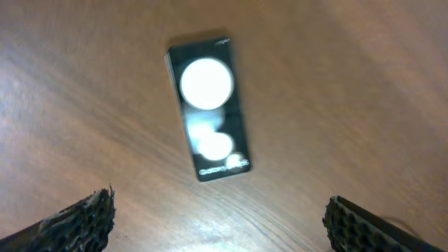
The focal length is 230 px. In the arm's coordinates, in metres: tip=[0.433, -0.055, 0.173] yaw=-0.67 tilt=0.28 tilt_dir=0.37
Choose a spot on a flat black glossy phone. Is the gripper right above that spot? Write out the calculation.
Flat black glossy phone: pixel (208, 111)
Spot straight below the gripper: (202, 122)
Gap right in the picture ≈ 0.008 m
Gap up in the picture ≈ 0.013 m
Picture right, in the arm's axes = (cos(yaw), sin(yaw)) = (cos(-0.67), sin(-0.67)) = (0.784, -0.621)
Picture up, in the arm's axes = (-sin(yaw), cos(yaw)) = (0.621, 0.784)
Move = gap right × picture right + gap up × picture up = 0.008 × (0.784, -0.621) + 0.013 × (0.621, 0.784) = (0.014, 0.005) m
Goal = tip + move = (0.433, -0.055) + (0.014, 0.005) = (0.447, -0.050) m
Distance to move = √(0.014² + 0.005²) = 0.015 m
Lined up (within 0.02 m)? 0.015 < 0.02, so yes
